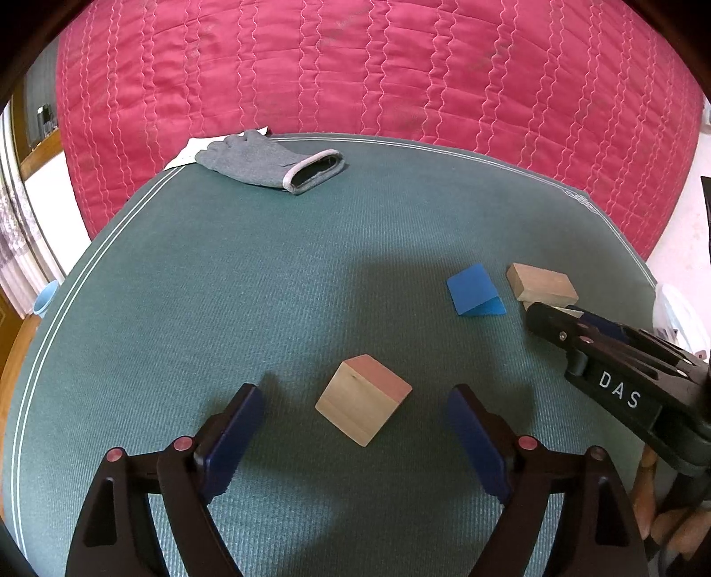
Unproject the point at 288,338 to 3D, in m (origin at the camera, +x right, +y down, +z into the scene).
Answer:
(-0.037, 0.015, 0.141)

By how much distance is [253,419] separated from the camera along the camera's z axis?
97mm

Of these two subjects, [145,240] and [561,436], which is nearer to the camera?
[561,436]

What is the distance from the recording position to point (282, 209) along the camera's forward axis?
0.22 m

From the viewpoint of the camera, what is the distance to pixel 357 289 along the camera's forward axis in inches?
6.59

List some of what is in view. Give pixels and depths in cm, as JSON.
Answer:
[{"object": "long block", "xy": [541, 282], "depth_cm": 16.8}, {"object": "grey glove", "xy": [271, 160], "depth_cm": 25.1}, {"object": "blue wedge", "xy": [474, 290], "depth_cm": 15.8}, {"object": "wooden cube", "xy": [363, 399], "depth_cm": 10.6}]

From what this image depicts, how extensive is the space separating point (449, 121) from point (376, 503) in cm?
49.6

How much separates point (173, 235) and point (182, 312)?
9.6 cm

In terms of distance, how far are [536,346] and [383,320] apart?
0.10m

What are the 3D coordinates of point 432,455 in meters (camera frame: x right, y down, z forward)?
(0.034, 0.065, 0.109)

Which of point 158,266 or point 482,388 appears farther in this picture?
point 158,266

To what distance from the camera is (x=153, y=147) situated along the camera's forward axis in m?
0.34

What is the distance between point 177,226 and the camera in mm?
200

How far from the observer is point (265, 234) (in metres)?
0.20

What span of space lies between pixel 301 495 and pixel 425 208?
241 millimetres

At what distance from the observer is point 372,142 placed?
35.1cm

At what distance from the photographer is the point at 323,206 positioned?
8.85 inches

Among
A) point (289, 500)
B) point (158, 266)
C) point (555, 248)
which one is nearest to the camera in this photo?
point (289, 500)
